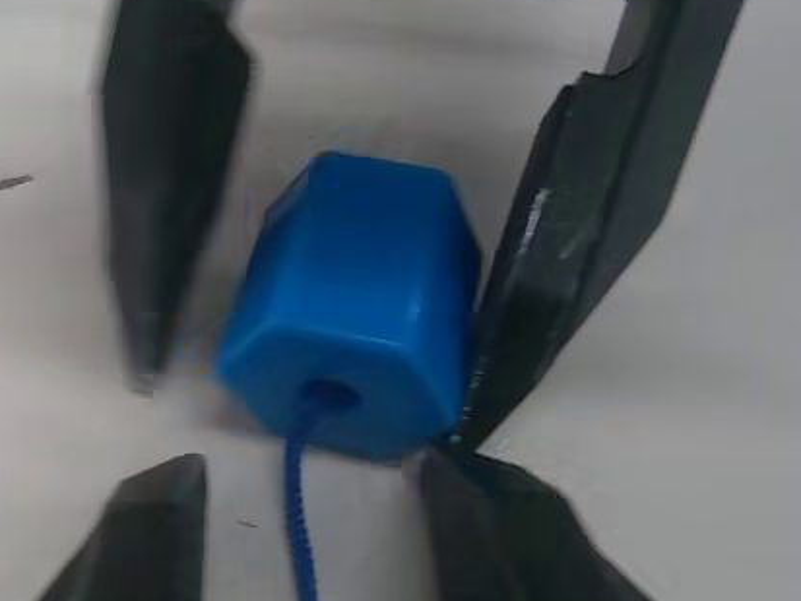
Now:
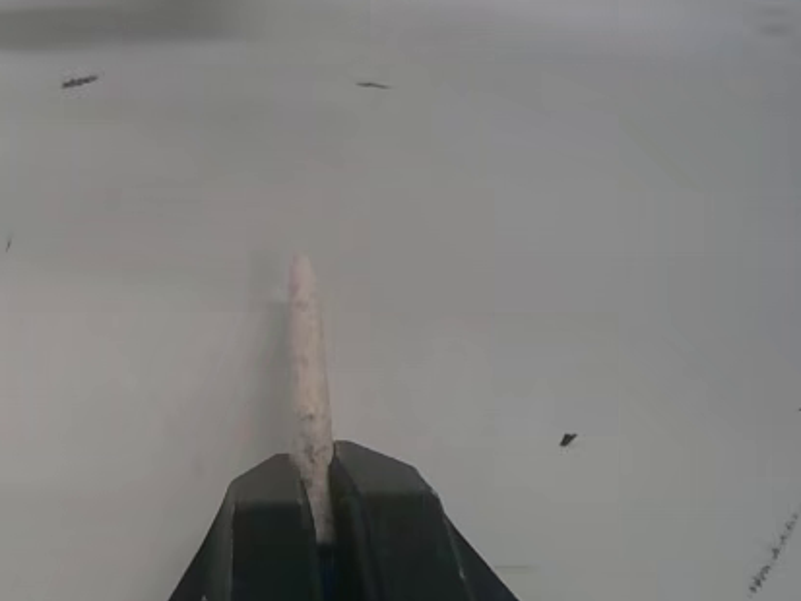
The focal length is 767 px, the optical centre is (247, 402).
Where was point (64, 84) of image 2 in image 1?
out of view
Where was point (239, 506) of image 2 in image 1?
on the gripper
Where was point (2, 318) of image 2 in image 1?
out of view
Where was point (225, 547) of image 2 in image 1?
on the gripper
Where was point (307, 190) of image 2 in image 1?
hidden
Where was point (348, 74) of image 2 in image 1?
hidden
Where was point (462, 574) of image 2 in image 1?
on the gripper
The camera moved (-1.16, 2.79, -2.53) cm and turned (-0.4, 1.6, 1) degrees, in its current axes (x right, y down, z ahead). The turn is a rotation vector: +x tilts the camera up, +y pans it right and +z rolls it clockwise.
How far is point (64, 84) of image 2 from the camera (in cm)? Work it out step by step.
In image 1: out of view, so can't triangulate
Depth by eye ≈ 15.8 cm
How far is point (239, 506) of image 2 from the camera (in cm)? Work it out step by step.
In image 1: it moves with the camera, so can't triangulate
Depth by eye ≈ 7.9 cm
